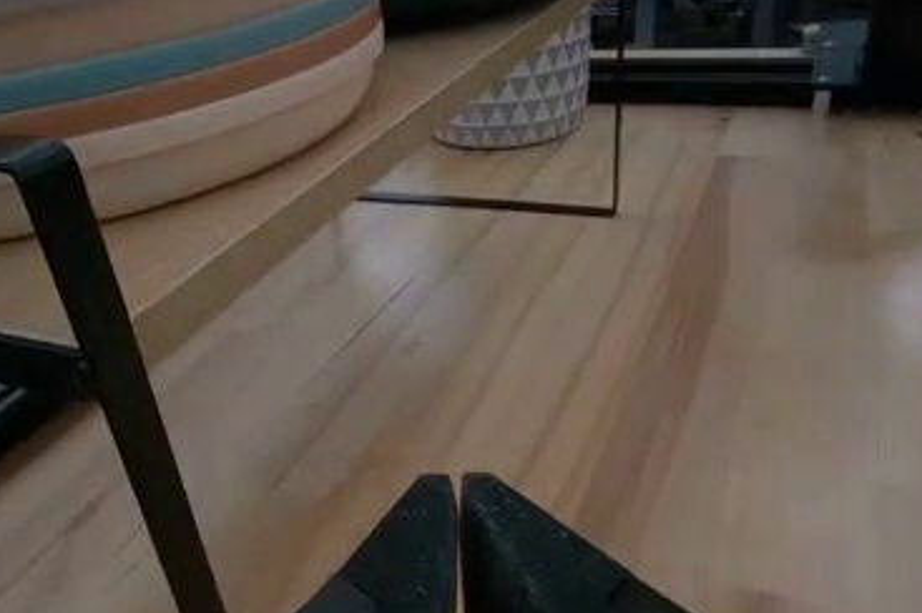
Is the gripper going to be short of the pale blue plate at (89, 71) even after moving 0.041 m in the direction it points? Format: JSON
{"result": true}

my fingertips and the peach-tan plate at (177, 99): how far apart? Give it in meters. Format: JSON
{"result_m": 0.110}

Should you shift left or right to be lined up with the pale blue plate at (89, 71)? Format: JSON
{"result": "left"}

How much up or down, in tool terms, separates the jaws' aim from the pale blue plate at (89, 71)? Give it in meters. Format: JSON Positive means down.
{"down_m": -0.058}

